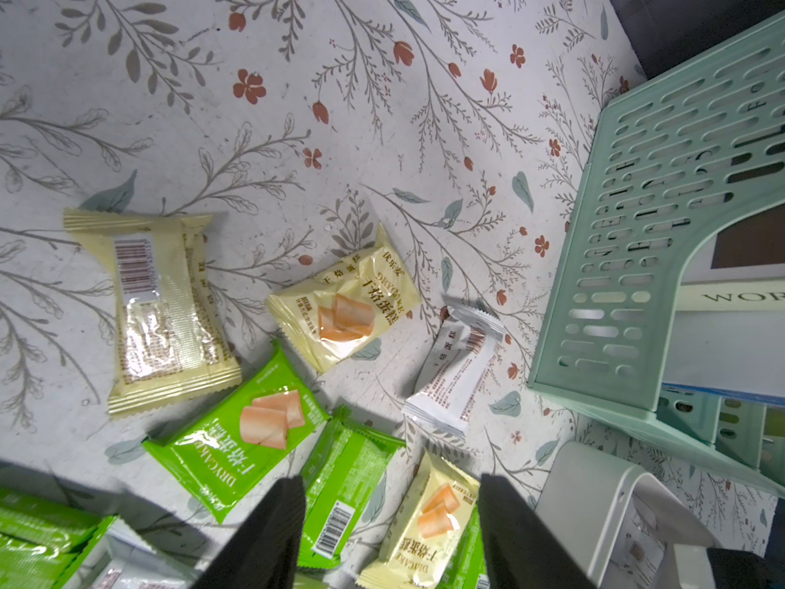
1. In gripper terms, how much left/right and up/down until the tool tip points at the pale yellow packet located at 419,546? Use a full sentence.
To point right at the pale yellow packet located at 419,546, I need to shift 2.0 cm right and 13.4 cm down.
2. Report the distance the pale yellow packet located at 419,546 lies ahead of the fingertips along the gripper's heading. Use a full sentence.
Along the tool axis, the pale yellow packet located at 419,546 sits beyond the tool tip by 6.1 cm.
